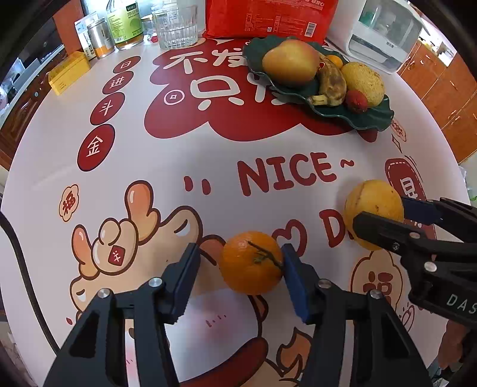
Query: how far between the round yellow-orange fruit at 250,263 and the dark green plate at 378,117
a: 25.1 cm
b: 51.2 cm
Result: a: 25.1 cm
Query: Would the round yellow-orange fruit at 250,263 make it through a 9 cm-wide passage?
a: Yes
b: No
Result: a: Yes
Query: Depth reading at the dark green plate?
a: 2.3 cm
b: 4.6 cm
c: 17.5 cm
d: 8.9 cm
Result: c: 17.5 cm
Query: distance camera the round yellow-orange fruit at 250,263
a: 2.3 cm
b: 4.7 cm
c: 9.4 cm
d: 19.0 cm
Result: c: 9.4 cm
